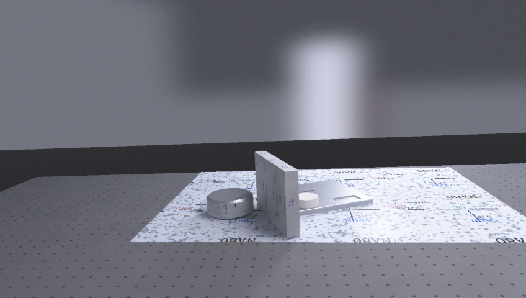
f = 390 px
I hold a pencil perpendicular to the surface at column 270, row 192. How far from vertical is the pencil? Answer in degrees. 90
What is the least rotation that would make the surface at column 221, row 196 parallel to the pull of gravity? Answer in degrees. 90
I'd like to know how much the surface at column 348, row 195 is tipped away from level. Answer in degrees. 7
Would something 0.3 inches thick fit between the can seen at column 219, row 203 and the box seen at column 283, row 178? yes
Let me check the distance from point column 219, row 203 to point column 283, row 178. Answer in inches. 5.9
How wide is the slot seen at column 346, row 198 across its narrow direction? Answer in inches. 1.0
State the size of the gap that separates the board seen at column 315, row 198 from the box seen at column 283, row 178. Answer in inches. 0.6
